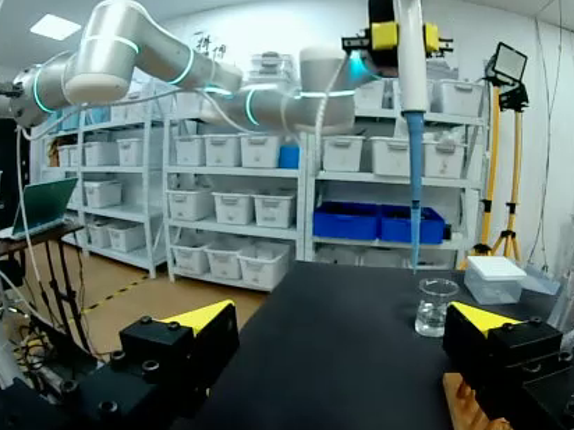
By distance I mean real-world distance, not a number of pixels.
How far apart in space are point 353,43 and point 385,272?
0.549m

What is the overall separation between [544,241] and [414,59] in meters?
2.741

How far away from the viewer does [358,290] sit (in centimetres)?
59.6

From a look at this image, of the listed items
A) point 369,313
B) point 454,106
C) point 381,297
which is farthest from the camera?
point 454,106

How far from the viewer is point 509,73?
1.245 m

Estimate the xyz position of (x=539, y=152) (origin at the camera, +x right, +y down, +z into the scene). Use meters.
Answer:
(2.119, -0.531, 1.772)

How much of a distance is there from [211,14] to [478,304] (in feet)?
10.719

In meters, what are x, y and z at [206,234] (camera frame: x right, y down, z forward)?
(-0.728, 0.176, 2.590)

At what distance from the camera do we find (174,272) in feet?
7.783

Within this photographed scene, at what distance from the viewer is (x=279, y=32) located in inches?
91.25

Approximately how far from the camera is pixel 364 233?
1807mm

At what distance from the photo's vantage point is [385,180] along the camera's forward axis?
5.726 feet

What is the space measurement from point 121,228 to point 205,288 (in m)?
1.181

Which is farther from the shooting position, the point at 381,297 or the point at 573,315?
the point at 381,297

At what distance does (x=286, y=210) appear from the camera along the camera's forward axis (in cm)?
206.6

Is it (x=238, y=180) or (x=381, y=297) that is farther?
(x=238, y=180)

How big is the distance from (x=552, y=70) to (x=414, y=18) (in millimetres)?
2872

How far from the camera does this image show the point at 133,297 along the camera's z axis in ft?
6.698

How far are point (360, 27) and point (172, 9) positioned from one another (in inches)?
78.86

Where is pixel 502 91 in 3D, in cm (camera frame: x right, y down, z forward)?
(152.2, -91.2, 156.9)

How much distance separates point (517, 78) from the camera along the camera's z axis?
1273 mm

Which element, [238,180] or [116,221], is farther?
[116,221]

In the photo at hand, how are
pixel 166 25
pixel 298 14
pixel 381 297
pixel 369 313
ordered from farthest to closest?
1. pixel 166 25
2. pixel 298 14
3. pixel 381 297
4. pixel 369 313
